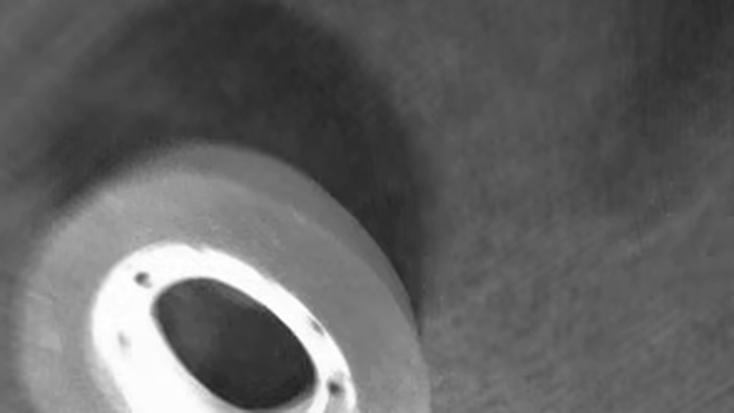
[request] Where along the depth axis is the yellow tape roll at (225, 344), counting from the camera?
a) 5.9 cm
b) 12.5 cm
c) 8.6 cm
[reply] b
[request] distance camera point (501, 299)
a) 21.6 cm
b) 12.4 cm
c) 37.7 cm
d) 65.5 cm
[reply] b
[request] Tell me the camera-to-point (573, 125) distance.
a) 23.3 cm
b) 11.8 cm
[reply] b
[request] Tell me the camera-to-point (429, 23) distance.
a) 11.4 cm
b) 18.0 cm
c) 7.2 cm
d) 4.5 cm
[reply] a
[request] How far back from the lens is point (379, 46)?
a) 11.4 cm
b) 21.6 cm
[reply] a
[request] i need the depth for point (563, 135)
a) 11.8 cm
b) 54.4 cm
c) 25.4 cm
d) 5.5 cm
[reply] a
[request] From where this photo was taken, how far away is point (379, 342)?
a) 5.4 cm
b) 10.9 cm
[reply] b
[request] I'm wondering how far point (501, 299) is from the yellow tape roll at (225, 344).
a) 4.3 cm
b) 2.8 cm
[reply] a
